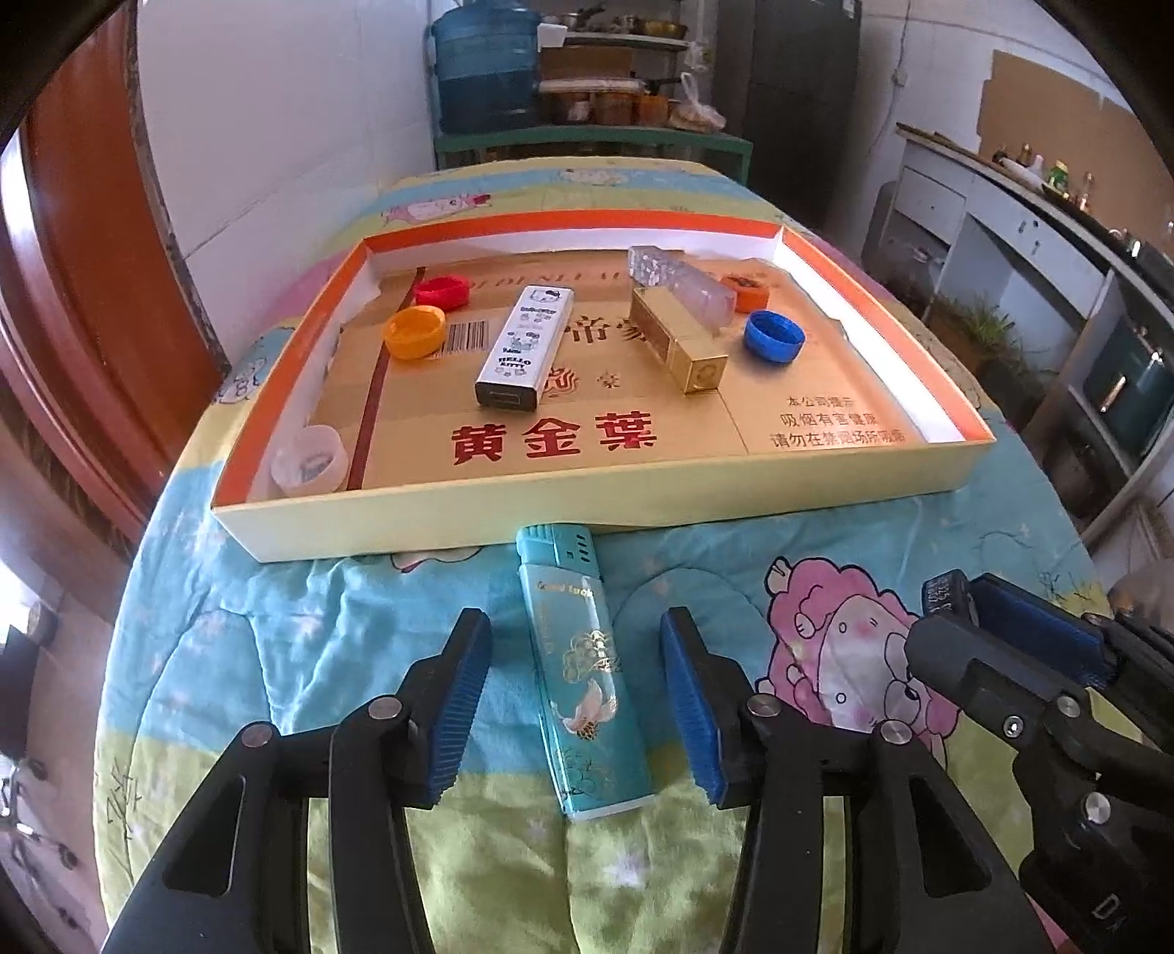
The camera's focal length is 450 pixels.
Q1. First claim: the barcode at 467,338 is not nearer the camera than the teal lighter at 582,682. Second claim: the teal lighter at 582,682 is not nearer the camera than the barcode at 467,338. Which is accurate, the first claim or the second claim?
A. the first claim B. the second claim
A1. A.

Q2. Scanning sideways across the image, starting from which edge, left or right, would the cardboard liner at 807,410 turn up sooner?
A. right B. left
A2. A.

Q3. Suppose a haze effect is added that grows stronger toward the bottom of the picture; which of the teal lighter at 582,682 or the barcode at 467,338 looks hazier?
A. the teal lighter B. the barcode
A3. A.

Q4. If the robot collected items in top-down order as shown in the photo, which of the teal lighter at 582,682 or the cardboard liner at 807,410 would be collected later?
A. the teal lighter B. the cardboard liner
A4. A.

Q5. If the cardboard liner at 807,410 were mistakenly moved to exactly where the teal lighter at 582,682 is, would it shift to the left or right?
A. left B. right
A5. A.

